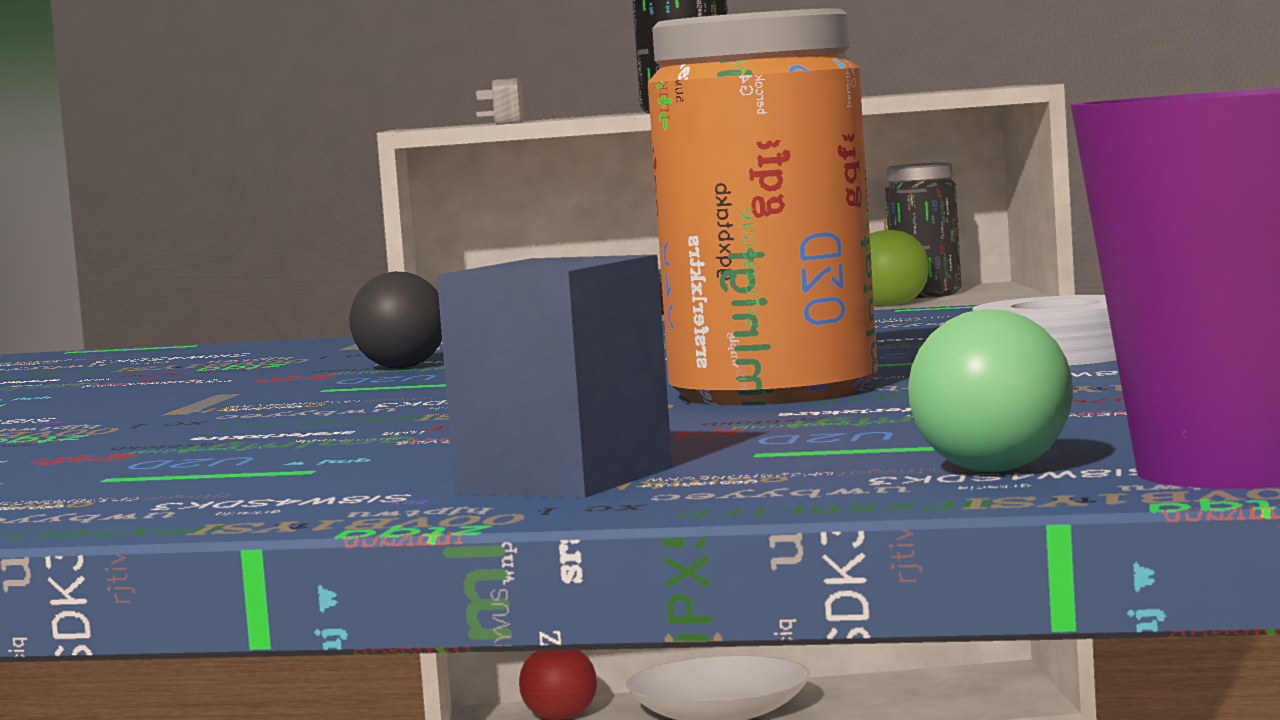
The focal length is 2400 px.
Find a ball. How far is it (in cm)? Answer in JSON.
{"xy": [990, 390], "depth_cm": 61.1}
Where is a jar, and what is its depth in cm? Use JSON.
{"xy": [762, 207], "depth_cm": 78.4}
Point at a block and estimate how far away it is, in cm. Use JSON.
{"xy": [555, 375], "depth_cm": 63.8}
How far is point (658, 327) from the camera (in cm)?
67.2
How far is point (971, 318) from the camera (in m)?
0.624
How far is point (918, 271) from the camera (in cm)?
219.4
